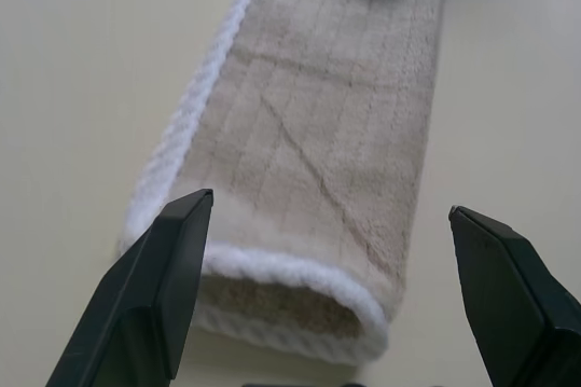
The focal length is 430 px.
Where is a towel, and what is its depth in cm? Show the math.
Pixel: (301, 121)
Edge pixels: (175, 114), (424, 151)
Size in the image = √((424 - 175)² + (151 - 114)²) = 252 px
Actual size ≈ 12.2 cm
Depth = focal length × actual size / size in the image = 430 × 12.2 / 252 = 20.8 cm
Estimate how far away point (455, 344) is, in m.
0.17
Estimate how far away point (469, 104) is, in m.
0.23
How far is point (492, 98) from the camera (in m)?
0.23
